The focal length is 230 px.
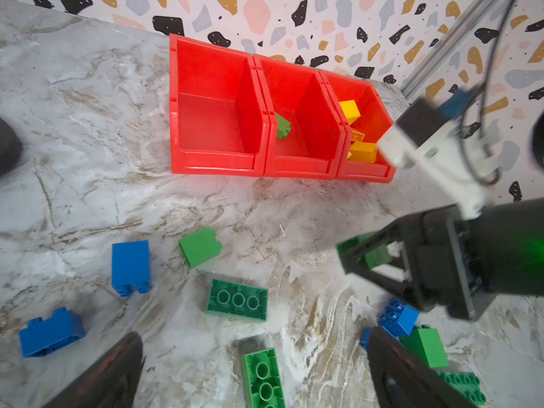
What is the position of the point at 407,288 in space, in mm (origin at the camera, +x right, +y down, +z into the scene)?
(101, 60, 178)

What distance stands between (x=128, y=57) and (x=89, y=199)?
0.26 m

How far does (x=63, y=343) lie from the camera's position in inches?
6.89

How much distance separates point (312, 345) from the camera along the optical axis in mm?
260

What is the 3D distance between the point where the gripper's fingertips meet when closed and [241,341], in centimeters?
16.7

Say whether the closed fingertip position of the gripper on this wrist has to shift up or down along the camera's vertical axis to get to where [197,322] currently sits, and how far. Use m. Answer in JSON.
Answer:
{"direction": "down", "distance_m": 0.060}

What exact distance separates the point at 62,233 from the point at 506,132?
835mm

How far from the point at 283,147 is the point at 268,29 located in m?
0.28

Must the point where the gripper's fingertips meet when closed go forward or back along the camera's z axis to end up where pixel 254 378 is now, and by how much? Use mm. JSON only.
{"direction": "forward", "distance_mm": 121}

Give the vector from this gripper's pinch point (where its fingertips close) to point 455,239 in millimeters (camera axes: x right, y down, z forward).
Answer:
(123, -35, 61)

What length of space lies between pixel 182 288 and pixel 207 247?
1.91 inches

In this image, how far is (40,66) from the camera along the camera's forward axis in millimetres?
302

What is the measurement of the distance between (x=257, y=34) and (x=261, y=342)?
553 millimetres

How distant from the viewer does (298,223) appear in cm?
33.7

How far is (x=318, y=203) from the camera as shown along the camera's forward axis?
0.37m

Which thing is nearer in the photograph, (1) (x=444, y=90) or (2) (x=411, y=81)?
(1) (x=444, y=90)

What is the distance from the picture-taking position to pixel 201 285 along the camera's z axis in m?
0.25

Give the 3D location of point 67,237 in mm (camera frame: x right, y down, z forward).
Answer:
(-212, 32, 218)

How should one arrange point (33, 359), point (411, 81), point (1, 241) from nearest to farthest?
point (33, 359) < point (1, 241) < point (411, 81)

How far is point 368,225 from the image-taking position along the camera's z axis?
38.8 cm

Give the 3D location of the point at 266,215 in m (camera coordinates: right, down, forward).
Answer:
(-0.009, 0.017, 0.322)

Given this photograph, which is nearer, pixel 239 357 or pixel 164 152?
pixel 239 357

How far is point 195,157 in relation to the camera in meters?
0.28

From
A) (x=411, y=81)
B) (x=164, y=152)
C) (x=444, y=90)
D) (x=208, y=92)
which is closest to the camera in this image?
(x=164, y=152)

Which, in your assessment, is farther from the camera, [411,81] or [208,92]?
[411,81]

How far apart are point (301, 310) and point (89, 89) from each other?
1.327 ft

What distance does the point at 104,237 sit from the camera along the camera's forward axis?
9.09 inches
